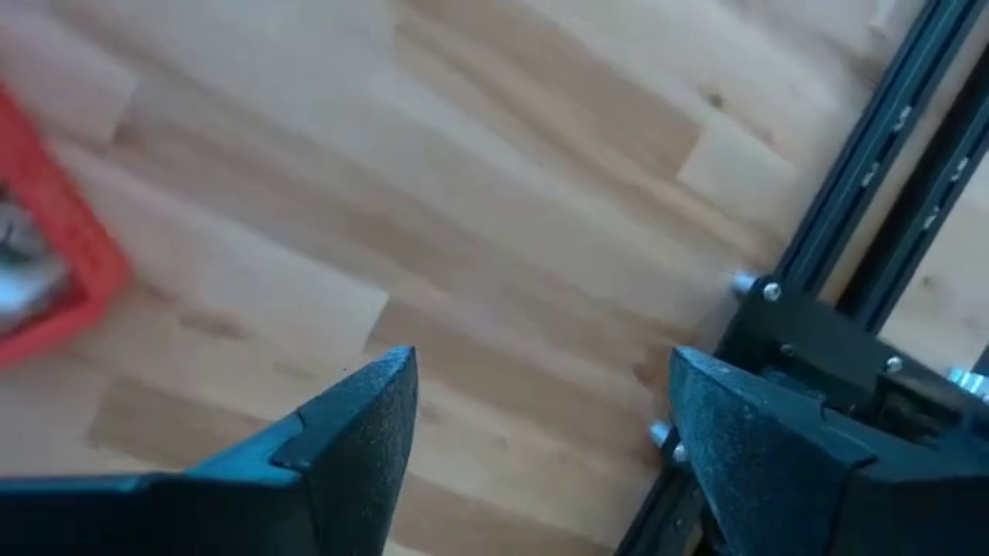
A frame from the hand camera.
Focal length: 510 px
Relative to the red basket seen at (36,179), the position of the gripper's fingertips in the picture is lower.
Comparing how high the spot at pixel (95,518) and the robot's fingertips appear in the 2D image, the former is lower.
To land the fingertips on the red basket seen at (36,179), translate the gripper 7.6 inches left, 0.9 inches up and 4.0 inches forward.
